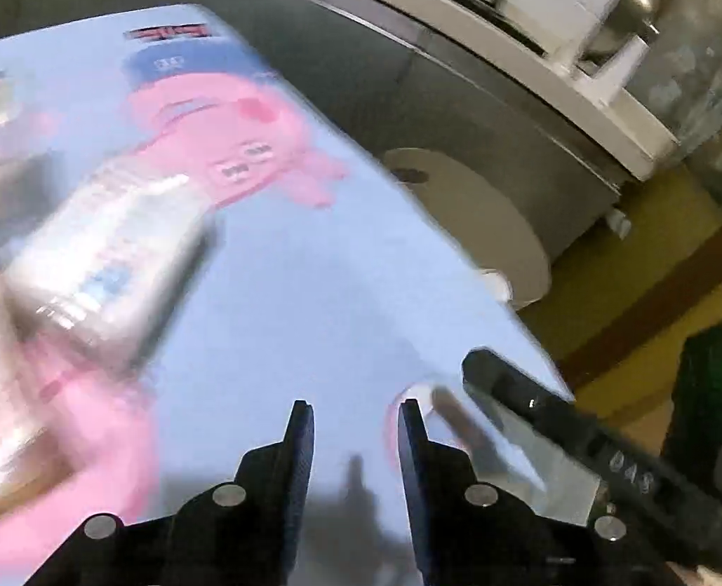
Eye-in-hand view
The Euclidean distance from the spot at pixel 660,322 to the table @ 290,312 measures 472 millimetres.
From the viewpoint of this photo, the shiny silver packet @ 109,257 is 150 millimetres away.
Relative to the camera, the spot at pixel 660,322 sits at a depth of 446 millimetres.
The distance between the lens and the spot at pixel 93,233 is 151 millimetres.
